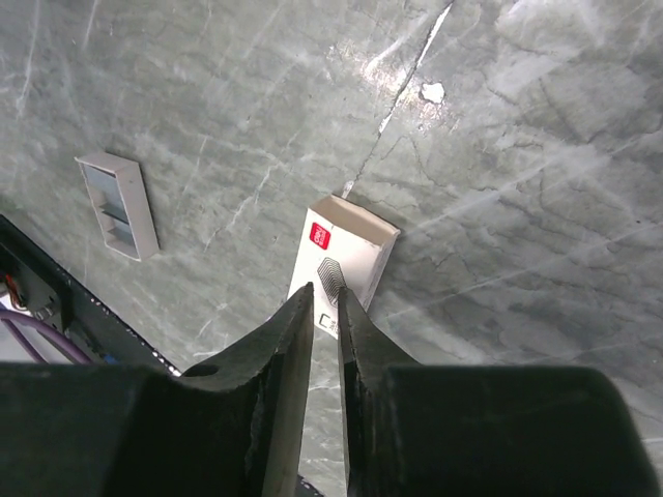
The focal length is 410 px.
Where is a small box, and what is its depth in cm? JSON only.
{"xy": [114, 180], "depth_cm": 19.8}
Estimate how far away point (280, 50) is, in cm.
14.0
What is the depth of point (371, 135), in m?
0.138
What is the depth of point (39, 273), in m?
0.315
